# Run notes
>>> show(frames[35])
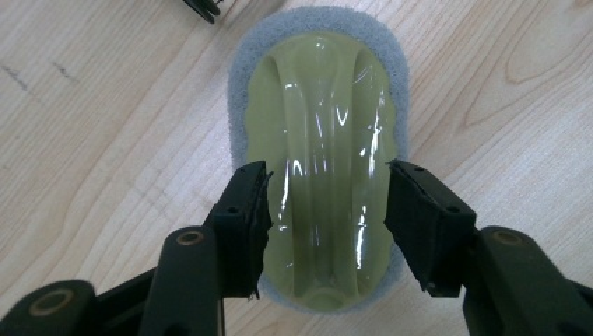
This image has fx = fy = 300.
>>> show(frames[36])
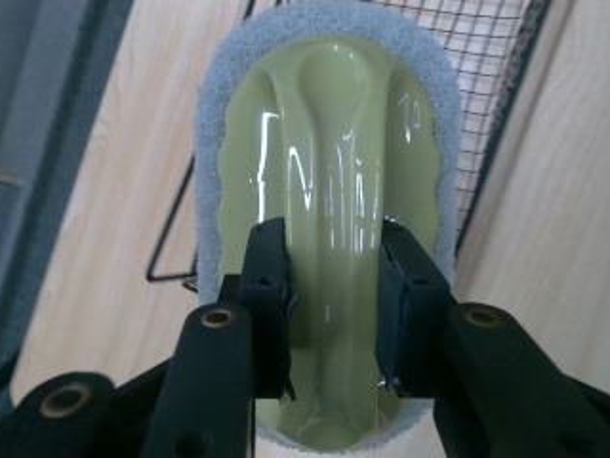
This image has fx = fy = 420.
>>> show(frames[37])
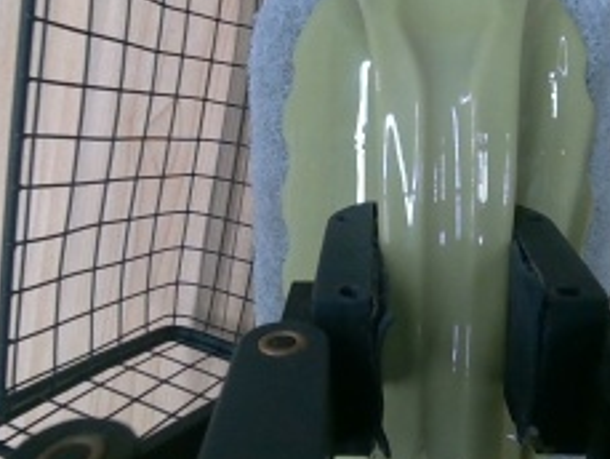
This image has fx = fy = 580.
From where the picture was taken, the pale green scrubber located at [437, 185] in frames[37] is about 8.5 cm away.
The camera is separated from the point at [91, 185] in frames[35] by 16.4 cm.
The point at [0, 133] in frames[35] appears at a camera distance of 16.3 cm.
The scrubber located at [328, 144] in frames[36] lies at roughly 8.9 cm from the camera.
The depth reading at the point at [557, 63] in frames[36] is 26.9 cm.
